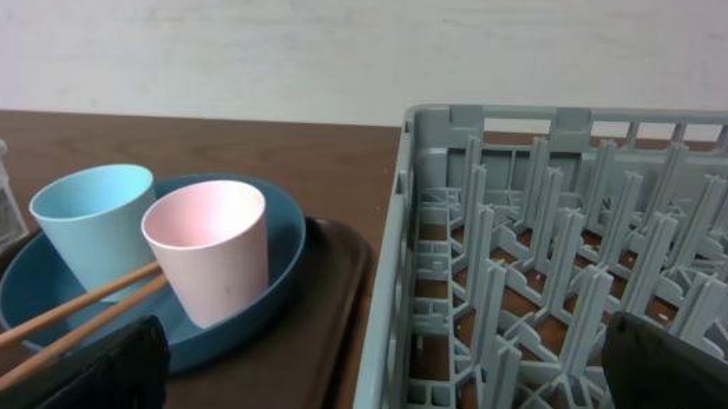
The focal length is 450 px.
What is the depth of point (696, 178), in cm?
40.6
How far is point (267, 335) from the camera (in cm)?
30.3
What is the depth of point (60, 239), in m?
0.286
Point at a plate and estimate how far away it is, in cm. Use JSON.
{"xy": [39, 282], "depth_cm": 30.6}
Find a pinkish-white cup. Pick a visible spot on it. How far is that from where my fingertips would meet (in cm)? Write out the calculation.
Where the fingertips would meet: at (374, 353), depth ≈ 9.5 cm
Pinkish-white cup: at (205, 220), depth ≈ 31.2 cm
Forward = object depth - fingertip depth = 31.2 - 9.5 = 21.7 cm
Right of the fingertips ≈ -11.8 cm
Down from the fingertips ≈ -1.3 cm
Total distance = √(forward² + right² + down²) = √(21.7² + (-11.8)² + (-1.3)²) = 24.7 cm
